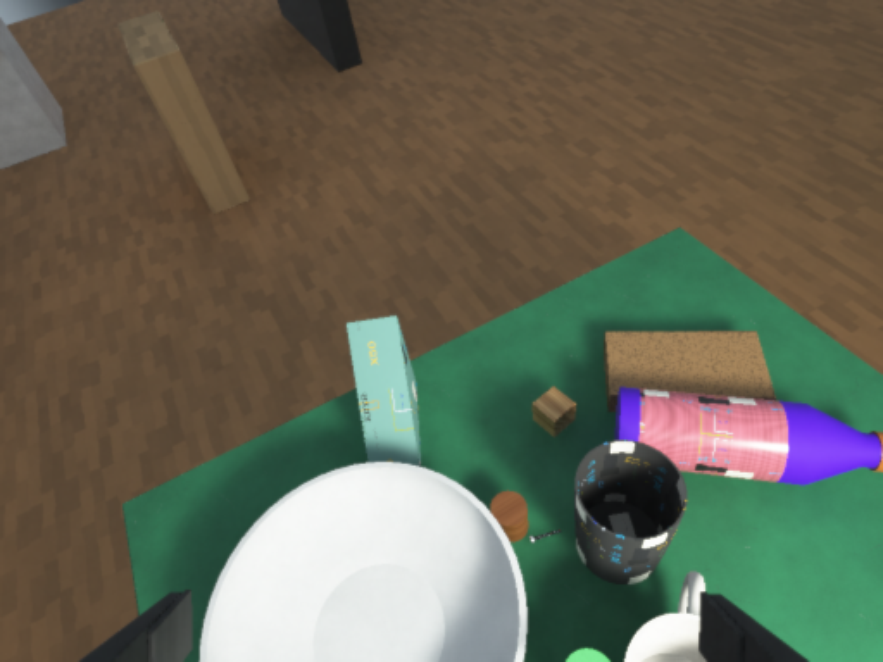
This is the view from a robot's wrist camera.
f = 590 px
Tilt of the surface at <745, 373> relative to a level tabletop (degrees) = 0°
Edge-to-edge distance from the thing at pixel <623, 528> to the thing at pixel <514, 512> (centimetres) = 4 cm
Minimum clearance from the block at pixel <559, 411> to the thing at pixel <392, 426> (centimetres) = 11 cm
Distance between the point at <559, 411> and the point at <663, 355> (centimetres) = 11 cm
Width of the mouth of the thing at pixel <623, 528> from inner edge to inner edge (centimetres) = 7 cm
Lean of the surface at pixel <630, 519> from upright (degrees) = 90°
